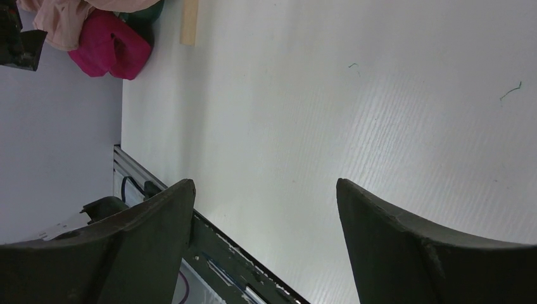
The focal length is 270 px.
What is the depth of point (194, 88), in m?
0.490
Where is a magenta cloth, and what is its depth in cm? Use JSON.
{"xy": [113, 50], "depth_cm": 46.4}
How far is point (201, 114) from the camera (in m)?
0.485
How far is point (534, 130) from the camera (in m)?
0.205
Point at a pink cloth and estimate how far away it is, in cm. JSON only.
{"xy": [62, 15], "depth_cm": 47.7}
